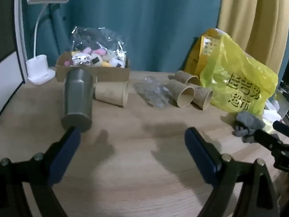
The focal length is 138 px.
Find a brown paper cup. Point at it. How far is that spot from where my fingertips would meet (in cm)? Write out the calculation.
Where the fingertips would meet: pixel (131, 127), depth ≈ 13.1 cm
Brown paper cup: pixel (112, 93), depth ≈ 36.0 cm
Forward = object depth - fingertip depth = 36.0 - 13.1 = 22.9 cm
Right of the fingertips ≈ -5.2 cm
Down from the fingertips ≈ -3.0 cm
Total distance = sqrt(forward^2 + right^2 + down^2) = sqrt(22.9^2 + (-5.2)^2 + (-3.0)^2) = 23.7 cm
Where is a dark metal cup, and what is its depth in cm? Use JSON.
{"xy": [78, 98], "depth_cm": 28.4}
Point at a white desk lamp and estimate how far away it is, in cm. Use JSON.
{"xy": [40, 67], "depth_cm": 42.2}
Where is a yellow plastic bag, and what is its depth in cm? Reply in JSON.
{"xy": [232, 72], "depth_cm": 40.9}
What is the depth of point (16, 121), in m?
0.272
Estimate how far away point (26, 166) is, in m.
0.055
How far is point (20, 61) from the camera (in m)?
0.367
